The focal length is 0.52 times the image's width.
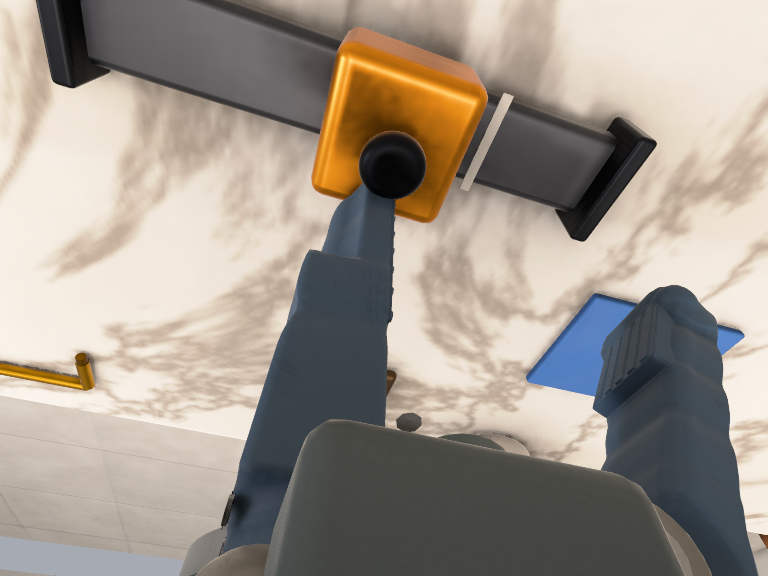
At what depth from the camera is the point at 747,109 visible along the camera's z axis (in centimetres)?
16.7

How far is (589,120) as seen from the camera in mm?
171

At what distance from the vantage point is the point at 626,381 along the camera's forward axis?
117 mm

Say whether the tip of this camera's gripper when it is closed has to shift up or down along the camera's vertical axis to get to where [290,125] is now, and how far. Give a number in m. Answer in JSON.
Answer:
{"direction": "up", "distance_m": 0.040}

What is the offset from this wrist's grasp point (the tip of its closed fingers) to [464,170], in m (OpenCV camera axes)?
(0.033, -0.024, 0.023)

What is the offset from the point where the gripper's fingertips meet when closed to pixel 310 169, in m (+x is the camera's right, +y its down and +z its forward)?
(-0.034, -0.029, 0.041)

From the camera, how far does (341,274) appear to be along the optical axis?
0.089 metres

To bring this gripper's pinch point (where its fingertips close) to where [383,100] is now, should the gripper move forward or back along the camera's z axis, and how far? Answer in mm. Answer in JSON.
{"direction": "back", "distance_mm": 26}

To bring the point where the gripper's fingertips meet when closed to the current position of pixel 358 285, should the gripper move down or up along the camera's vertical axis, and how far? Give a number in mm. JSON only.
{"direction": "down", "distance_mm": 25}

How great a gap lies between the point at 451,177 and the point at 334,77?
0.159ft

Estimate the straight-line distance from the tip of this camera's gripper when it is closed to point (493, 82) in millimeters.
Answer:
73

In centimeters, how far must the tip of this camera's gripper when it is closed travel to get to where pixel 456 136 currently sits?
3.7

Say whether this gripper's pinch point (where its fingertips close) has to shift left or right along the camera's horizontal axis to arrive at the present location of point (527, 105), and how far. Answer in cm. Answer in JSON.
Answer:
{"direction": "right", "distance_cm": 5.6}

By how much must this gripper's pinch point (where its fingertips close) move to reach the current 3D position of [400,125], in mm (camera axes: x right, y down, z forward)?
(5, -25, -21)

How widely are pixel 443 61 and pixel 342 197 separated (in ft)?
0.181

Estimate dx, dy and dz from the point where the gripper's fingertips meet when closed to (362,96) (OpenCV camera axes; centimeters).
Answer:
(-0.7, -3.2, -2.6)

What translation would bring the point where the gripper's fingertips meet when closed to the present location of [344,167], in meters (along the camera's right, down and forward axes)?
(-0.013, -0.015, -0.012)

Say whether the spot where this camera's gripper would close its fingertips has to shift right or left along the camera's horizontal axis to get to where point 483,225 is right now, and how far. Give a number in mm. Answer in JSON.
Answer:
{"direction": "right", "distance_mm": 50}

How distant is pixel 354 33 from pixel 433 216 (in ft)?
0.207

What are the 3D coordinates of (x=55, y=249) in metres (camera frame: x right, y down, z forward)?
(-0.179, -0.021, 0.224)
